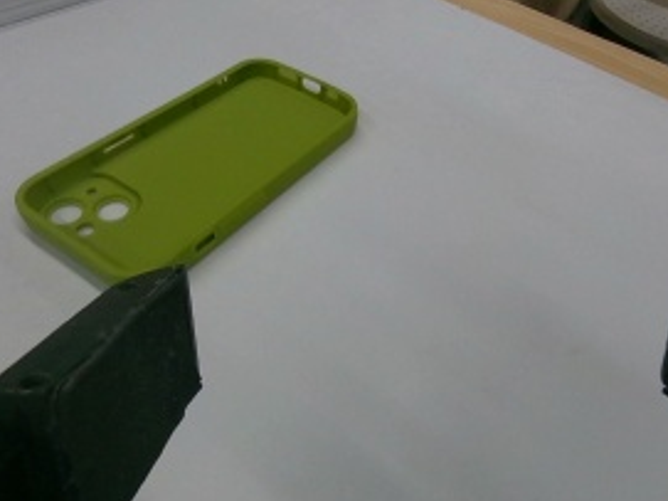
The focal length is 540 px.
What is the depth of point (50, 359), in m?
0.065
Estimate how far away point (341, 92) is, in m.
0.283
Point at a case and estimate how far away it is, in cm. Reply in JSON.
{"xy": [191, 161], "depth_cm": 24.9}
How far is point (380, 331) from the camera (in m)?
0.203
